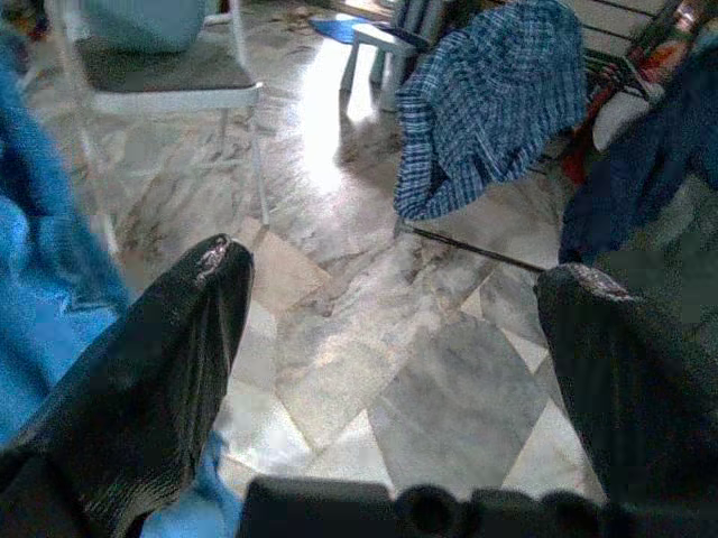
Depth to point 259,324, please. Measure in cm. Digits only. 103.0
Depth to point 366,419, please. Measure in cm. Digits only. 92.4
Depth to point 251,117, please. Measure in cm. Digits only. 109.6
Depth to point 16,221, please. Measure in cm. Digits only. 12.3
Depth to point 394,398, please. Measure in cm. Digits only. 96.9
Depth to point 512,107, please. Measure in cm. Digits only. 75.2
